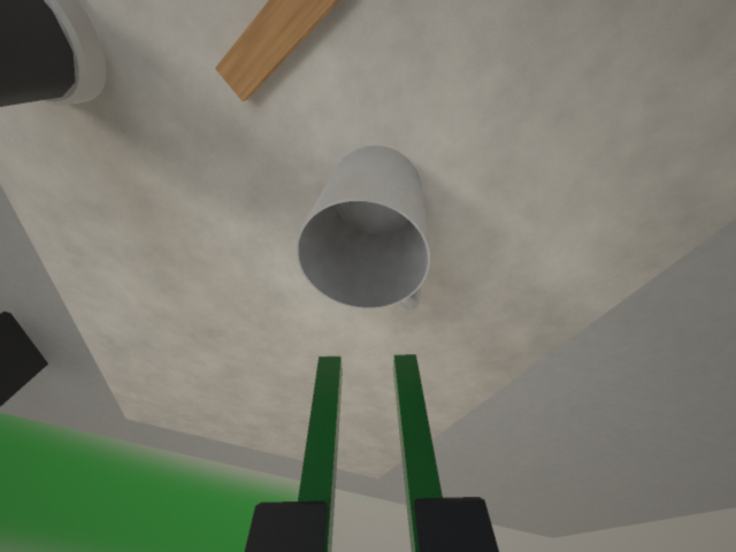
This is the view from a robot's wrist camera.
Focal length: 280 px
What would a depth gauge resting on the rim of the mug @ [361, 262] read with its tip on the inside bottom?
around 4.0 inches
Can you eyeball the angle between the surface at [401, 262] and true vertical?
around 0°
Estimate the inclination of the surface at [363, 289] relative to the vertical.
around 0°
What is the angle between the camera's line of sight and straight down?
around 40°
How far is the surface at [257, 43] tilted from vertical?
around 90°
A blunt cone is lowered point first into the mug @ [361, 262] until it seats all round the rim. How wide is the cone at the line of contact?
around 3.2 inches
